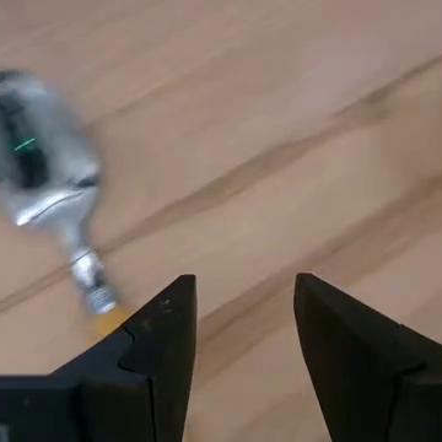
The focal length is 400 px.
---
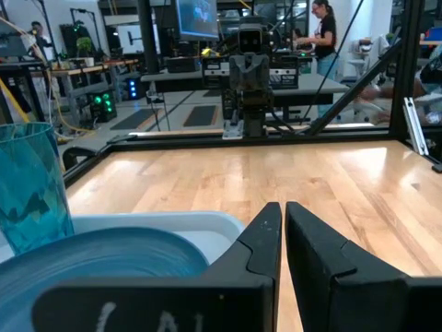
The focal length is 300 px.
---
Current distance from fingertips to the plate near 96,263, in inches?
12.7 in.
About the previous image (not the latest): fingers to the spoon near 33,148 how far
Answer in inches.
3.9 in.
